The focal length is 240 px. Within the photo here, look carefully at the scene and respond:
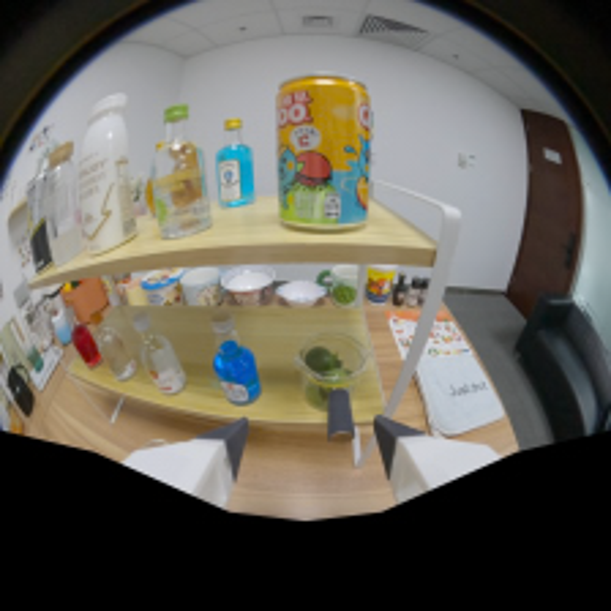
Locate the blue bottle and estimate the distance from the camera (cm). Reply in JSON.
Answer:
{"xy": [235, 372], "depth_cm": 19.6}

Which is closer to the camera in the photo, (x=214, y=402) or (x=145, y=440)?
(x=214, y=402)

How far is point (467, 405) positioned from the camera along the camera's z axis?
0.341 m

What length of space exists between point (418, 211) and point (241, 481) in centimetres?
213.8

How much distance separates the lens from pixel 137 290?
59.6 centimetres

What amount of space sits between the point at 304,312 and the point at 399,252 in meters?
0.253

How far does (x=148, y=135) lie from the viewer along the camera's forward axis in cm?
104.8

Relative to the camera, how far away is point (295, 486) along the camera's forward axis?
0.270m

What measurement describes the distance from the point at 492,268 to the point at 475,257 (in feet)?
1.034

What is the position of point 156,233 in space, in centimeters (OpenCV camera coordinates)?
(-11.9, -5.9, 15.7)

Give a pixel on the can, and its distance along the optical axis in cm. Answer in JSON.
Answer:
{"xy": [323, 151], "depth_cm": 9.8}

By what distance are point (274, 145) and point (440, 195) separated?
1451 mm

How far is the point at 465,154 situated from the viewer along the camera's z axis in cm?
139.7

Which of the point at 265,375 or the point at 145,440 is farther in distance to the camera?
the point at 145,440

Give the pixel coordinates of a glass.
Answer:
(331,366)

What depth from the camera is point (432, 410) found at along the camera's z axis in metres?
0.345

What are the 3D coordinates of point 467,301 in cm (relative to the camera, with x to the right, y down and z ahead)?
(162.7, -5.8, 199.3)

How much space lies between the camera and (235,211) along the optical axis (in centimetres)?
19.5

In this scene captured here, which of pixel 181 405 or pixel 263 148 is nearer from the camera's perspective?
pixel 181 405

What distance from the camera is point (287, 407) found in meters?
0.222
